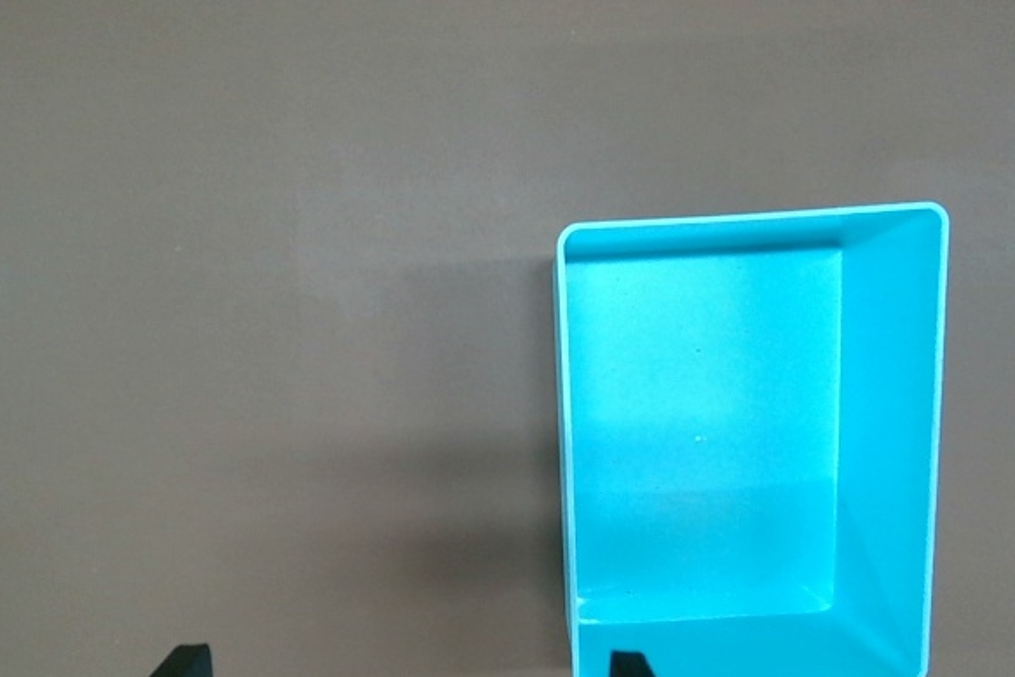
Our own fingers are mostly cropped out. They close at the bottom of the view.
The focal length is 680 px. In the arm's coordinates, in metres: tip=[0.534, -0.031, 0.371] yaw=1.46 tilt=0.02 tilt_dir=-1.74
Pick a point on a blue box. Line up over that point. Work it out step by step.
Blue box: at (749, 358)
Where the gripper would land: (452, 443)
Error right in the image: about 0.230 m
Error up in the image: about 0.064 m
Image right, in the arm's axes = (cos(yaw), sin(yaw)) = (cos(1.46), sin(1.46)) = (0.111, 0.994)
Image up, in the arm's axes = (-sin(yaw), cos(yaw)) = (-0.994, 0.111)
Move = error right * image right + error up * image up = 0.230 * (0.111, 0.994) + 0.064 * (-0.994, 0.111) = (-0.038, 0.236) m
Target = tip + move = (0.534, -0.031) + (-0.038, 0.236) = (0.496, 0.205) m
Distance to move = sqrt((-0.038)^2 + 0.236^2) = 0.239 m
Lined up to begin with (within 0.02 m)? 0.239 >= 0.02, so no
